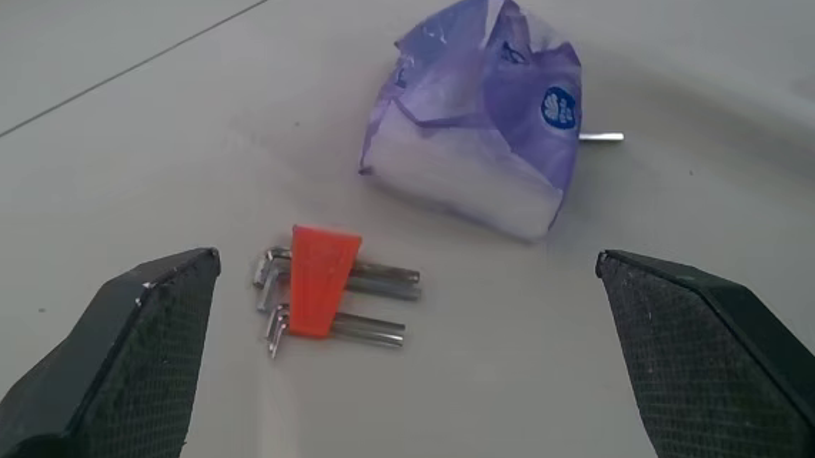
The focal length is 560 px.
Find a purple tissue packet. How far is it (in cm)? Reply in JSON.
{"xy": [474, 129], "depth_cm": 23.8}
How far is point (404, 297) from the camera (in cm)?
22.7
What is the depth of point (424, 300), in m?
0.23
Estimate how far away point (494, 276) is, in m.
0.24
